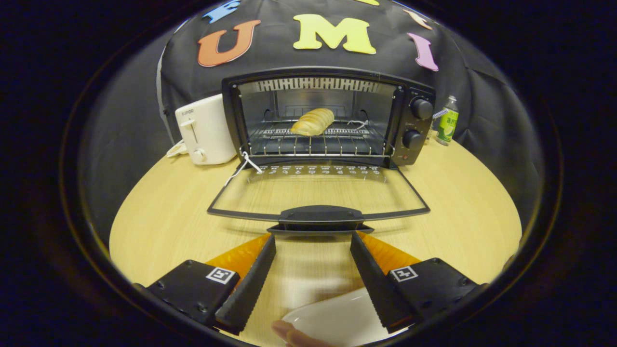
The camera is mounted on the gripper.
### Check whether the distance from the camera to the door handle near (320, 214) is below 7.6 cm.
No

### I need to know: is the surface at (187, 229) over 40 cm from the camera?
No

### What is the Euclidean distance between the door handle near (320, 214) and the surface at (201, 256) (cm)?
The distance is about 16 cm.

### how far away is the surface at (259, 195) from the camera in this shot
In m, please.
Around 0.22 m.

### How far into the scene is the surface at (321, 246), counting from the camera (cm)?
About 16 cm.

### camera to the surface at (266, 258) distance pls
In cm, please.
It's 11 cm away.

